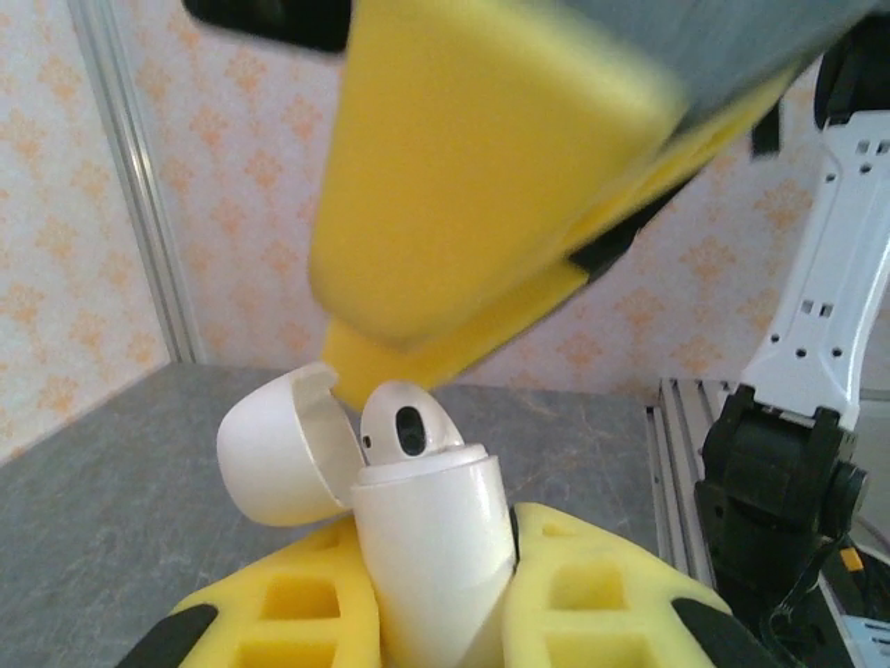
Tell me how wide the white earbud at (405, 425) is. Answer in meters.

0.012 metres

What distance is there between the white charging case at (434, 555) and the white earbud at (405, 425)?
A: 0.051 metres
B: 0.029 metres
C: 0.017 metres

C

